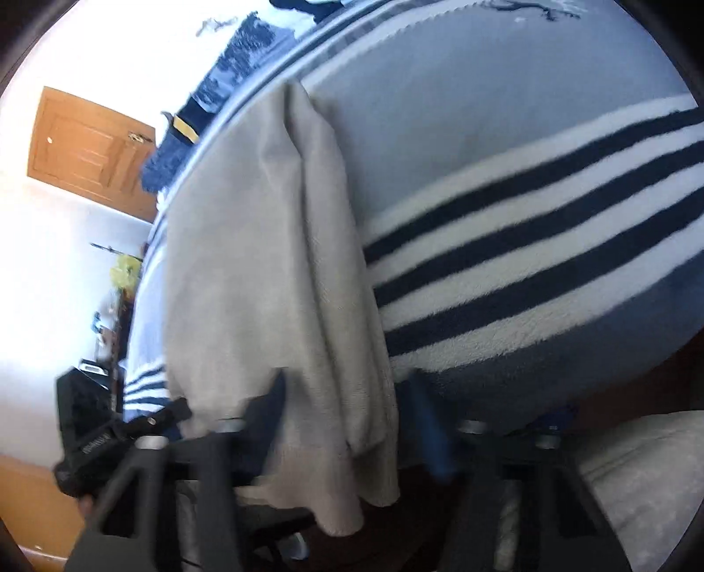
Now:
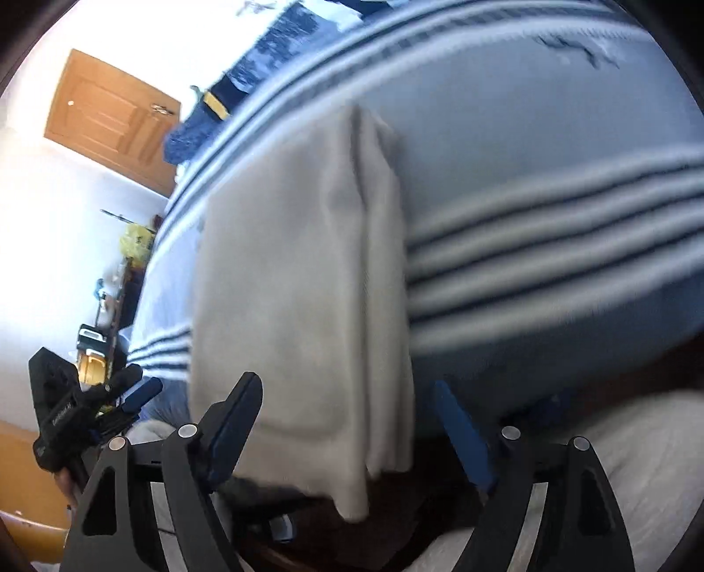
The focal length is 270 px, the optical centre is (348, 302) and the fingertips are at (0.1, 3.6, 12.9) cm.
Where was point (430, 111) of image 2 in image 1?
[372, 99]
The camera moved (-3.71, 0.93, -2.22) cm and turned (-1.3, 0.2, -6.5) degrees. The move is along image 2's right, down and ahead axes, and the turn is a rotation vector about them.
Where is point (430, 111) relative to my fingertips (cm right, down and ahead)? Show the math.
Match in image 1: (372, 99)
Lens distortion: too large to triangulate
Depth by eye ≈ 18.4 cm
Right of the camera ≈ 7.2 cm
Down from the camera ≈ -16.6 cm
Offset = (right, down, depth) - fingertips = (7.2, -16.6, 18.4) - (0.1, 3.6, 12.9) = (7.1, -20.2, 5.5) cm
Is that point where the fingertips would close? no
